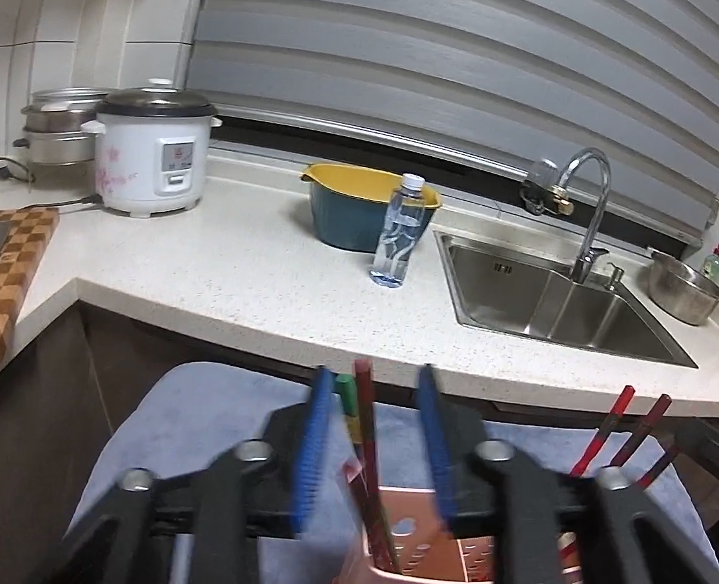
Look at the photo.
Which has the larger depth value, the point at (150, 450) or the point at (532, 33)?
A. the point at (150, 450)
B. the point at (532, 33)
B.
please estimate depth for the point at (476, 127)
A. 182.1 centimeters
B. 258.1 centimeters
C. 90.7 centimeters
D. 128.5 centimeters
C.
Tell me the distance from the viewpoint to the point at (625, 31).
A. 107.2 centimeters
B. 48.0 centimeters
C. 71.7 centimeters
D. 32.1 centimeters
C.
